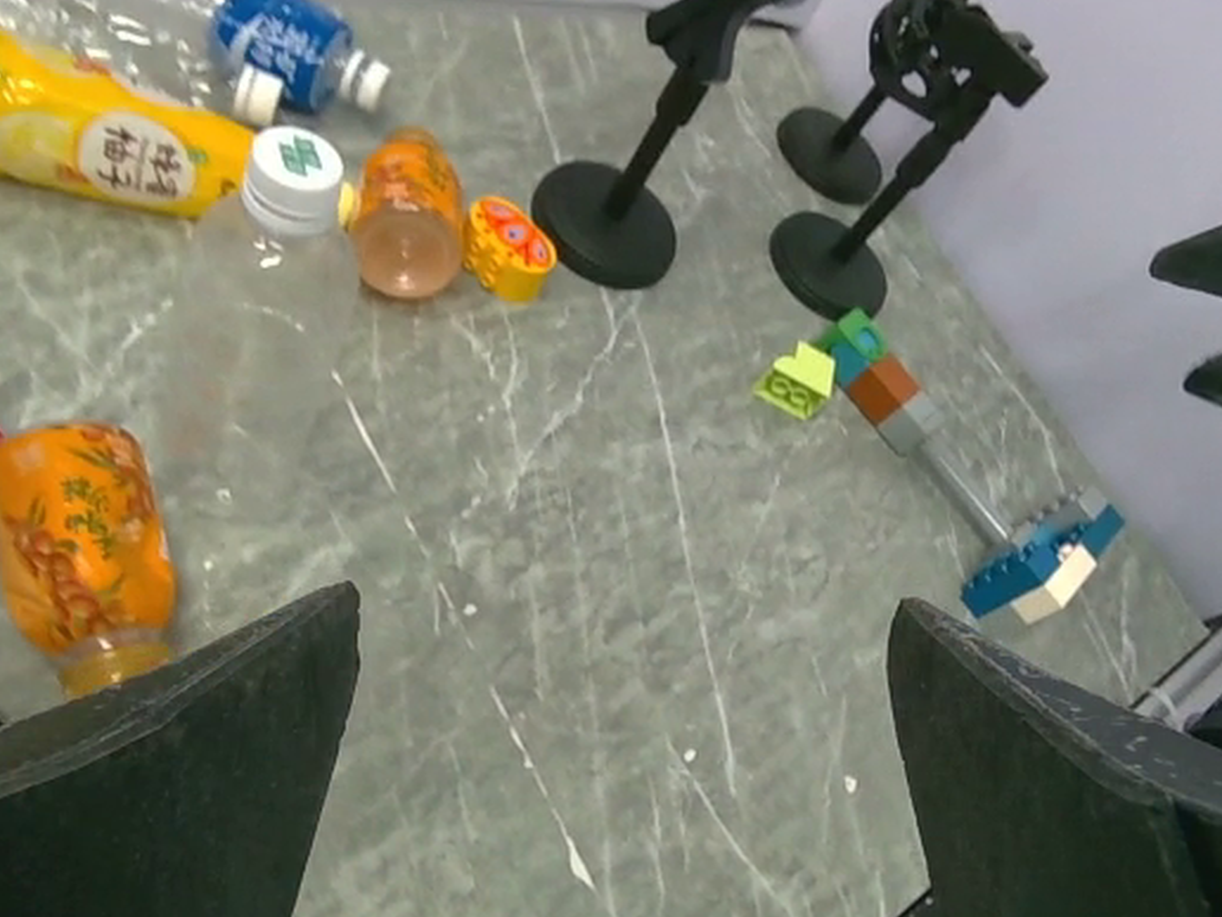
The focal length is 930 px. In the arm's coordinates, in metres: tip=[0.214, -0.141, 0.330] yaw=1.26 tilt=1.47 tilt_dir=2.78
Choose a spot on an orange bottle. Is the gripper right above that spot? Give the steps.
Orange bottle: pixel (74, 539)
Spot straight below the gripper: (308, 911)
Error right in the picture ~ -0.123 m
Error up in the picture ~ 0.115 m
Picture right, in the arm's axes = (cos(yaw), sin(yaw)) = (cos(1.26), sin(1.26)) = (0.306, 0.952)
Picture up, in the arm's axes = (-sin(yaw), cos(yaw)) = (-0.952, 0.306)
Move = error right * picture right + error up * picture up = -0.123 * (0.306, 0.952) + 0.115 * (-0.952, 0.306) = (-0.147, -0.082) m
New position = tip + move = (0.214, -0.141) + (-0.147, -0.082) = (0.067, -0.223) m
Distance to move = sqrt((-0.147)**2 + (-0.082)**2) = 0.168 m
Lined up (within 0.02 m)? 0.168 >= 0.02, so no
